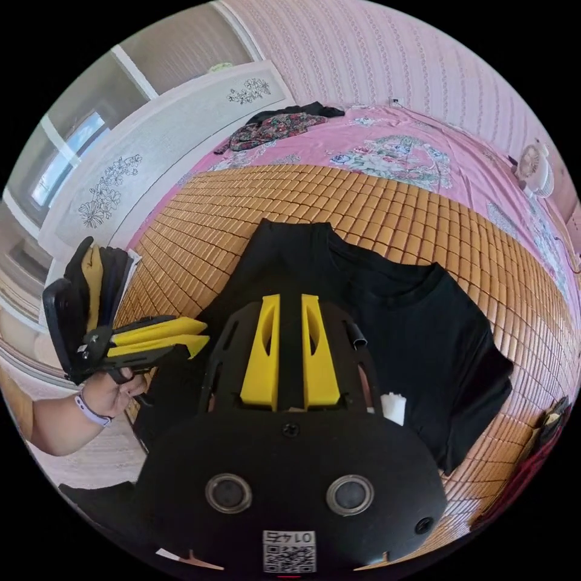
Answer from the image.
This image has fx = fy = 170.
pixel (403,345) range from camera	8.7 in
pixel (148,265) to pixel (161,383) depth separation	8.8 in
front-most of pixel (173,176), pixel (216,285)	pixel (216,285)
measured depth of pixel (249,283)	13.2 in
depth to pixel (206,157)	33.1 in
